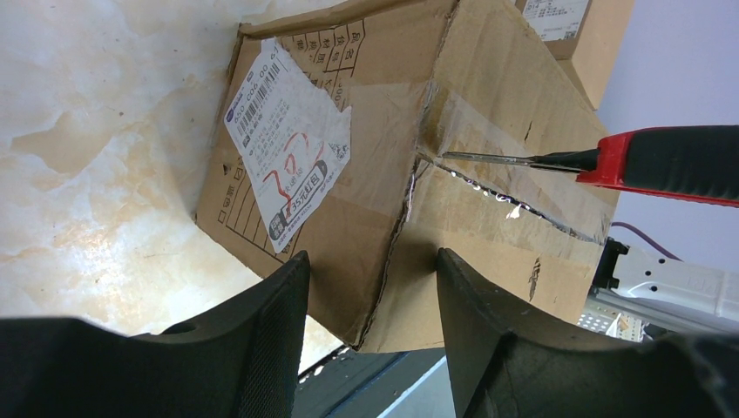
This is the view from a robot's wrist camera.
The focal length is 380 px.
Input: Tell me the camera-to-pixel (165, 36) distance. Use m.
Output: About 0.227 m.
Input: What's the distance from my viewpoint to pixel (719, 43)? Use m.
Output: About 0.598 m.
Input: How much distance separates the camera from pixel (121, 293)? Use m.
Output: About 0.239 m.
